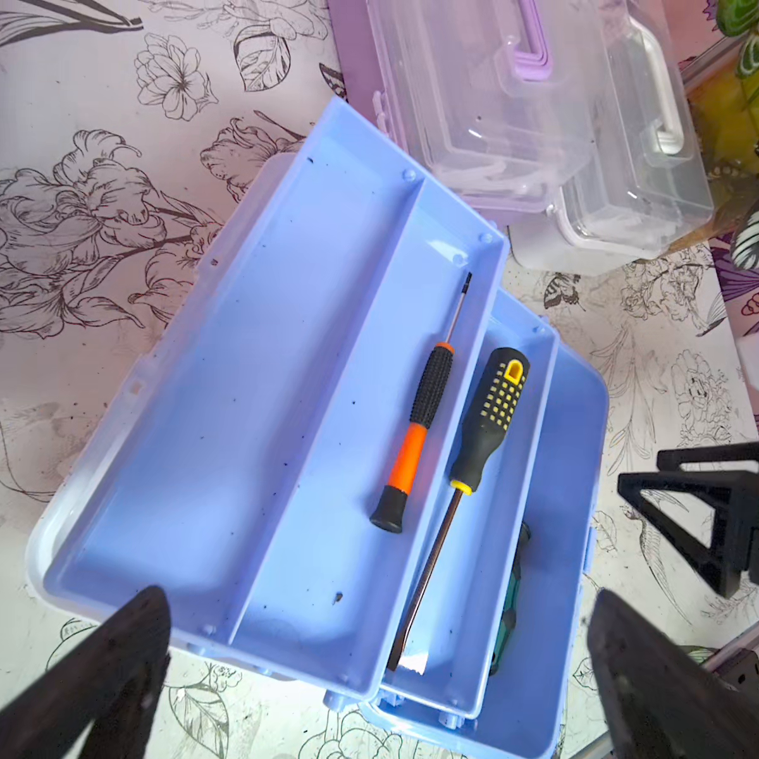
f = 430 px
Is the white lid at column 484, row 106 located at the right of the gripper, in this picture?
yes
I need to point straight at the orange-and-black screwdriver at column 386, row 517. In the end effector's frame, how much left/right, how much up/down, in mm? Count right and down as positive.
[1, 60]
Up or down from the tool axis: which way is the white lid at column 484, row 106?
up
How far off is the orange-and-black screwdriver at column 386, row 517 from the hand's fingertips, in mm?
107
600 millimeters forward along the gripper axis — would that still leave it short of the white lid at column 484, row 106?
no
